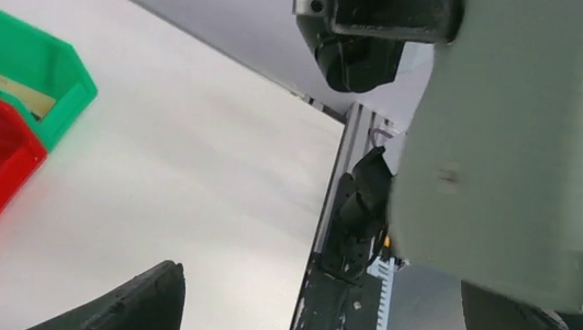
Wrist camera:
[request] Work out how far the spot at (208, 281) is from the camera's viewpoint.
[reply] Roughly 553 millimeters
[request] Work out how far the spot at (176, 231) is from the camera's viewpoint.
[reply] Roughly 577 millimeters
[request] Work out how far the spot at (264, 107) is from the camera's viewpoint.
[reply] Roughly 795 millimeters
